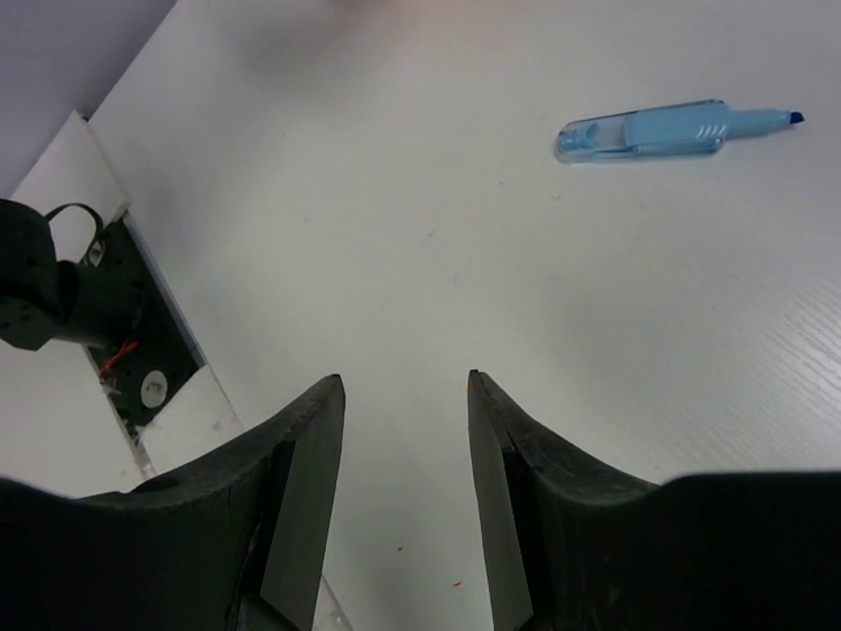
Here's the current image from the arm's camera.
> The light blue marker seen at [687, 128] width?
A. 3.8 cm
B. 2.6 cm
B. 2.6 cm
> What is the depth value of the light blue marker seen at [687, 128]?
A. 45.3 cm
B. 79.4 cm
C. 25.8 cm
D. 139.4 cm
C. 25.8 cm
